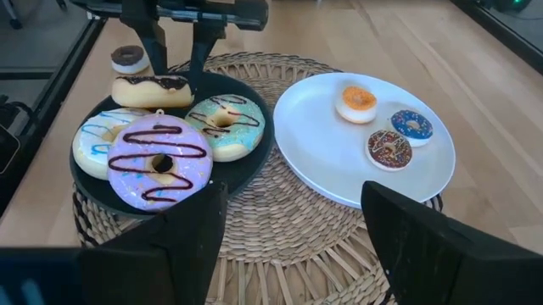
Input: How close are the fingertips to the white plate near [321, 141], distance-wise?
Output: The white plate sits 20.7 cm from the gripper's fingertips.
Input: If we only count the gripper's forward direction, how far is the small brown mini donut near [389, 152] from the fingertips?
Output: The approach depth from the fingertips to the small brown mini donut near [389, 152] is about 17.6 cm.
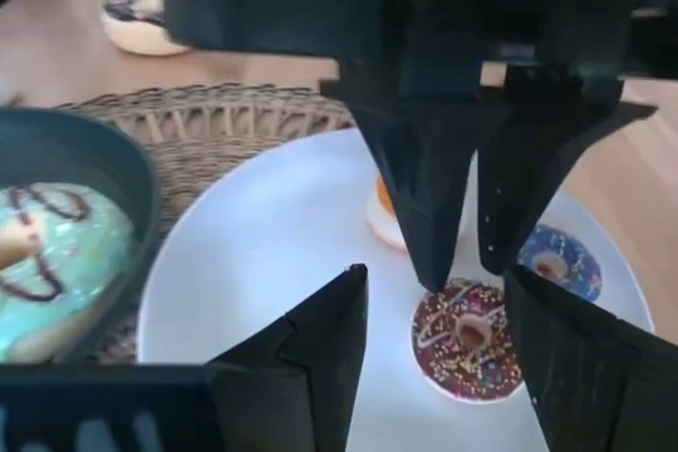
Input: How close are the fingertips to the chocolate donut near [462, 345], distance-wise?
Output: The chocolate donut near [462, 345] sits 5.4 cm from the gripper's fingertips.
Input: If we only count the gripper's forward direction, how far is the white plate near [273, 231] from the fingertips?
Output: The approach depth from the fingertips to the white plate is about 8.4 cm.
